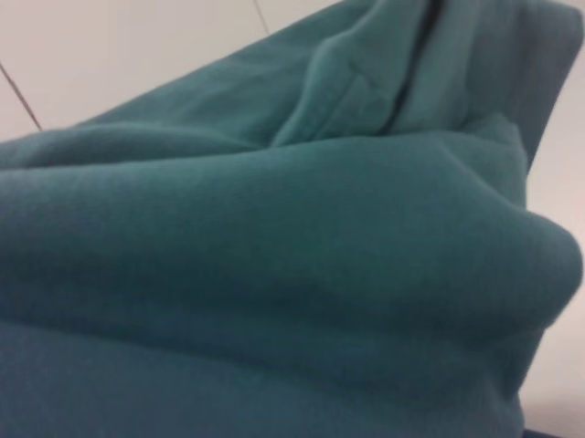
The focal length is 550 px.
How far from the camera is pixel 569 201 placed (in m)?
0.427

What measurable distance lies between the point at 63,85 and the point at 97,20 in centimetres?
9.5

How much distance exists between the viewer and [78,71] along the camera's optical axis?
70.3 cm

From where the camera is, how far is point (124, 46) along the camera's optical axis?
2.420 ft

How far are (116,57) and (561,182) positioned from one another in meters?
0.563

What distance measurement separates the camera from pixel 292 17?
910 millimetres

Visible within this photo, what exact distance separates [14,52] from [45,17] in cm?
5.7

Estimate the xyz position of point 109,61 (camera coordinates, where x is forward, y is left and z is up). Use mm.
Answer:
(727, 245, 209)

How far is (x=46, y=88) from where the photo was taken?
681mm

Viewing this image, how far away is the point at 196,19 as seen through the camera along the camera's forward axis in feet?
2.622

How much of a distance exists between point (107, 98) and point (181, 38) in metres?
0.141

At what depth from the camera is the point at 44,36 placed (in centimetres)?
67.2

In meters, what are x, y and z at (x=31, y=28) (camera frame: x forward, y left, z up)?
(0.661, 0.315, 0.229)

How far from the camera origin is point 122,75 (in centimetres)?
74.0

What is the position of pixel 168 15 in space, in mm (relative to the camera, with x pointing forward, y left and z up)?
(771, 178, 286)

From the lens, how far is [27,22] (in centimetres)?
65.8

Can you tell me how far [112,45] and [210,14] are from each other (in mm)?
160
